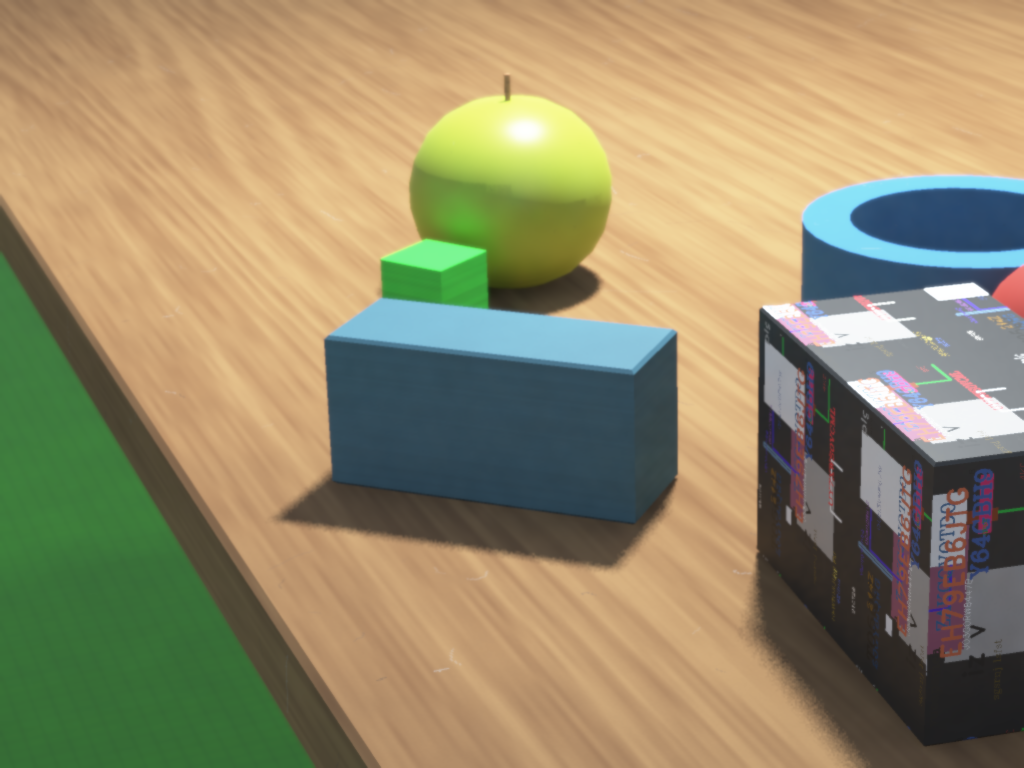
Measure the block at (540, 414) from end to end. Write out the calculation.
True span: about 10.5 cm
Edges: (327, 392), (677, 429)
Span in pixels = sqrt((677 - 327)^2 + (429 - 392)^2) = 352 px
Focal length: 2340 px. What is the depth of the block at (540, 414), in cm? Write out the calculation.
Depth = focal length * true span / span in pixels = 2340 * 10.5 / 352 = 69.8 cm
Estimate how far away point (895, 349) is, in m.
0.595
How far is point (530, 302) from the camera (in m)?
0.866
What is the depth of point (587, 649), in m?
0.603
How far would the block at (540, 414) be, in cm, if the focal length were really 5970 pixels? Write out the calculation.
Depth = focal length * true span / span in pixels = 5970 * 10.5 / 352 = 178.1 cm
